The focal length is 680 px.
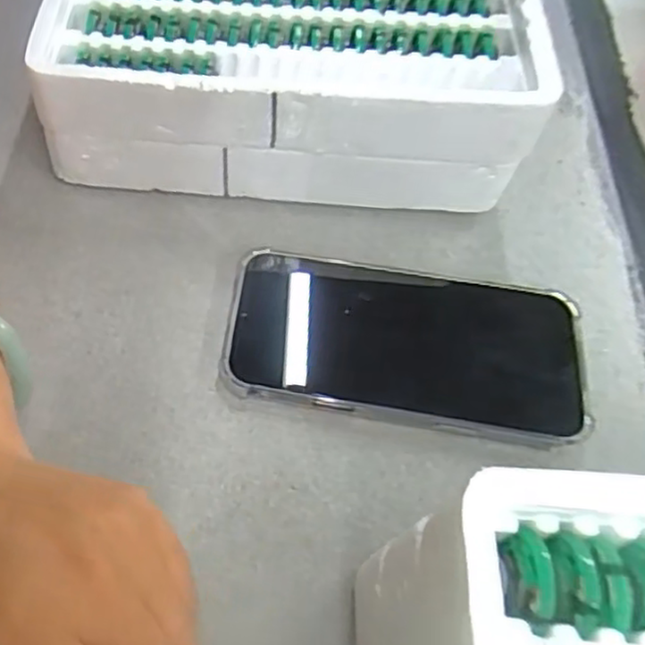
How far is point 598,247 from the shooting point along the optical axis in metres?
0.405

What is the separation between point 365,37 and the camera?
1.159 feet

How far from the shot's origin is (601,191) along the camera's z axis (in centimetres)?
43.0

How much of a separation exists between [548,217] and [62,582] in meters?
0.344

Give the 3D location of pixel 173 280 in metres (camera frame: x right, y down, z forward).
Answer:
(-0.078, -0.022, 0.346)

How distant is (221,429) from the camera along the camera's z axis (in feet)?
1.028

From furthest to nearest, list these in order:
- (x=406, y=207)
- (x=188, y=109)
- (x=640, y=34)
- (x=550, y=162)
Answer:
(x=640, y=34), (x=550, y=162), (x=406, y=207), (x=188, y=109)

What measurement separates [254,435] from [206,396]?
1.13 inches

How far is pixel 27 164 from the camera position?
36.7 centimetres

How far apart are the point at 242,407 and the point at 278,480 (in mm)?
37

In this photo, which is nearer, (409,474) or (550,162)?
(409,474)

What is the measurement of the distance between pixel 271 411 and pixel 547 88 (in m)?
0.190

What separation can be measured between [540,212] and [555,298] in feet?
0.230

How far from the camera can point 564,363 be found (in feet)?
1.146

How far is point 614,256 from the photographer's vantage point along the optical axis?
0.404 metres

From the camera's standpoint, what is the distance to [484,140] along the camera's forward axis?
0.343 m

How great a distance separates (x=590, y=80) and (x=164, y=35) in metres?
0.291

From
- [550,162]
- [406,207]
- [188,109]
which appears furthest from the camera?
[550,162]

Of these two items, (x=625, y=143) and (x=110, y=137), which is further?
(x=625, y=143)

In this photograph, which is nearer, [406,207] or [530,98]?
[530,98]

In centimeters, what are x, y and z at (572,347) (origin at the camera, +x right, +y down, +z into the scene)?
(11.4, 1.1, 35.4)

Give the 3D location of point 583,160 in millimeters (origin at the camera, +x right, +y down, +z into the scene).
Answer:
(149, -97, 439)

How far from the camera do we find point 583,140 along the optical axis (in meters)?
0.448
